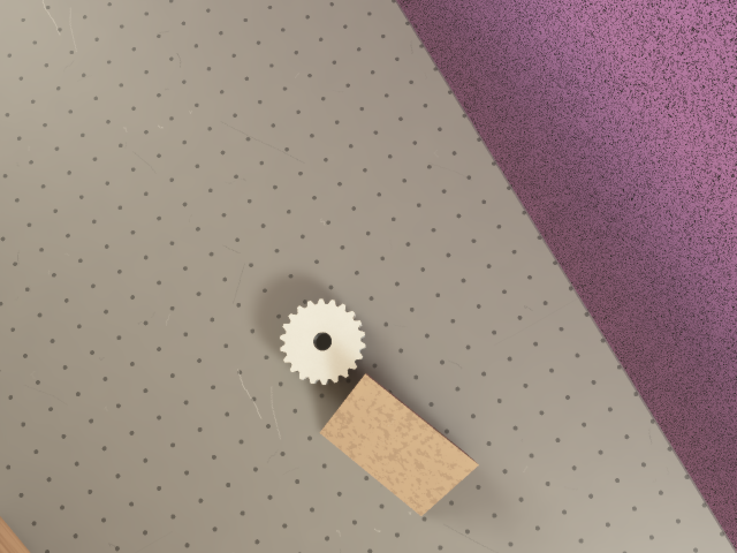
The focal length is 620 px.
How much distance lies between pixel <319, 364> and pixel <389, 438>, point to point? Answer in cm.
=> 6.2
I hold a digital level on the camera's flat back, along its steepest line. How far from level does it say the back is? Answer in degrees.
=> 8
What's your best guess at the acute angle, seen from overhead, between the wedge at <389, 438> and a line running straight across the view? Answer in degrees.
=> 38
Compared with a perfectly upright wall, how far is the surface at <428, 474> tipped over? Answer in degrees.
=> 49
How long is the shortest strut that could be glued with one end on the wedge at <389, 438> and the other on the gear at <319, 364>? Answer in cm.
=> 0.7
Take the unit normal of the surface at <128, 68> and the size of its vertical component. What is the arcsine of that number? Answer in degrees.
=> 90
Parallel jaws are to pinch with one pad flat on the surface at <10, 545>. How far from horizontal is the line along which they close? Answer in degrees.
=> 0
